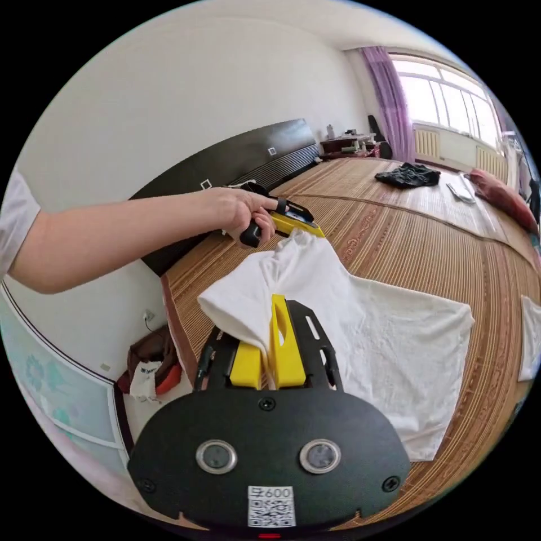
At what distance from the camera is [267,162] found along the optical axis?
1212mm

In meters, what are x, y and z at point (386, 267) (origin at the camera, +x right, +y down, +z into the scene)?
(0.352, -0.029, 0.404)

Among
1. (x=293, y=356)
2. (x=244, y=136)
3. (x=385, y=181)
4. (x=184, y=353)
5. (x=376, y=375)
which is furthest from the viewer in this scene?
(x=244, y=136)

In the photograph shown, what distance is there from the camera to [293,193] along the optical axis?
98.8 centimetres

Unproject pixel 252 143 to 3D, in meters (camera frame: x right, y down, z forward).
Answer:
(-0.164, -1.160, 1.074)

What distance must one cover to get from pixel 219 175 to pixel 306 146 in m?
1.048

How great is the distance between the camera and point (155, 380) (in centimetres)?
94.0

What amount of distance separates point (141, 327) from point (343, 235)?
73.46 inches

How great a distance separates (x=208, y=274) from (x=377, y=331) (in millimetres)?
715

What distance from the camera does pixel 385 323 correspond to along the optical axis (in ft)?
0.980

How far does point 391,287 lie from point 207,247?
0.980 meters

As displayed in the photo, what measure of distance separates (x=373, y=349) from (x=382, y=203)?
2.223ft

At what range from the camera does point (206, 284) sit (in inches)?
27.05

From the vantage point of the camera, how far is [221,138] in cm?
94.8

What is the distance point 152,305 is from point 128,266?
43.8cm

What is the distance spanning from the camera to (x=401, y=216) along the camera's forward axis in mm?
498

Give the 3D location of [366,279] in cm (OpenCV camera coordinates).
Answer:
(26.1, 0.6, 38.9)

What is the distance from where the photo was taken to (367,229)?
1.740ft

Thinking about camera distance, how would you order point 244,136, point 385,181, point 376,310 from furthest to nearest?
1. point 244,136
2. point 385,181
3. point 376,310

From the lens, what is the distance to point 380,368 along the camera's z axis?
0.249m

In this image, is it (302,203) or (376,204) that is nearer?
(376,204)

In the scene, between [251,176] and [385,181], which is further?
[251,176]
